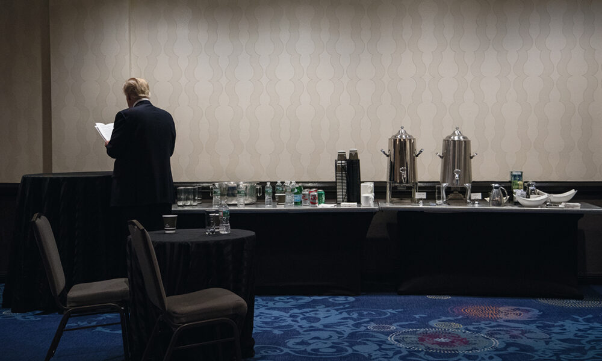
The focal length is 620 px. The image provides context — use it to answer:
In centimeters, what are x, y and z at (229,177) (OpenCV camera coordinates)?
(-66, -3, 568)

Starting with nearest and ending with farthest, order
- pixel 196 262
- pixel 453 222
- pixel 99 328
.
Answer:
pixel 196 262
pixel 99 328
pixel 453 222

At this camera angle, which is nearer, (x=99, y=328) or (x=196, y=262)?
(x=196, y=262)

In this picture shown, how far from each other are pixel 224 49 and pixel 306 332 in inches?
113

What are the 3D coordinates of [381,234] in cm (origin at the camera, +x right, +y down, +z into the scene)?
(72, 48, 552)

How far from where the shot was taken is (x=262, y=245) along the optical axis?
16.4 ft

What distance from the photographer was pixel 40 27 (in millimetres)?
5699

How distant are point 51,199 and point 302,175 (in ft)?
7.19

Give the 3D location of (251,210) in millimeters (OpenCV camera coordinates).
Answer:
(-391, 234, 4855)

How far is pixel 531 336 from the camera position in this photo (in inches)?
147

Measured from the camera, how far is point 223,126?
5.67 m

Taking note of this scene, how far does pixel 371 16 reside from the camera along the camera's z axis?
18.2ft

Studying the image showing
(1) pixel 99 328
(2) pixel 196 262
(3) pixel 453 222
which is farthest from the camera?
(3) pixel 453 222

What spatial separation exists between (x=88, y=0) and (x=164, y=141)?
2.07 meters

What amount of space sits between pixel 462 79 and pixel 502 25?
58 cm

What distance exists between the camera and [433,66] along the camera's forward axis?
5516 mm

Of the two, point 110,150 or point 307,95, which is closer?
point 110,150

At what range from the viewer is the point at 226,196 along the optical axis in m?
5.20

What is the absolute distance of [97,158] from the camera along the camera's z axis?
5555 millimetres

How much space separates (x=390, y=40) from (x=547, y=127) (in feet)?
5.19

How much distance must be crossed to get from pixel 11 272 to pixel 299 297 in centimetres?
213

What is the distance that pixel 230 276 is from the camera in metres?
3.16
